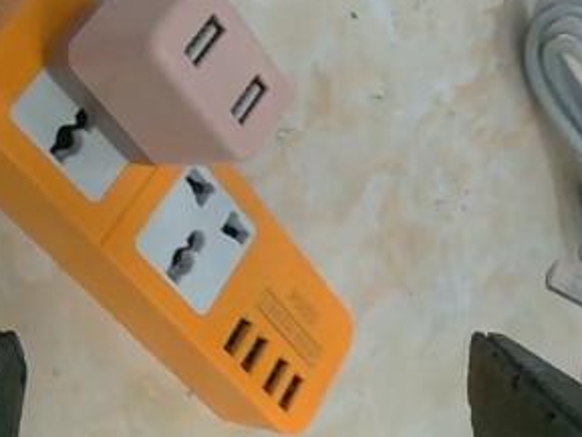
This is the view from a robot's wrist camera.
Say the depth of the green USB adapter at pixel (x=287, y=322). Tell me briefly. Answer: There isn't a green USB adapter in this view.
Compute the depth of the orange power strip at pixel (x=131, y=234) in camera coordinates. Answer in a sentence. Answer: Relative to the camera, the orange power strip at pixel (x=131, y=234) sits at a depth of 23.3 cm.
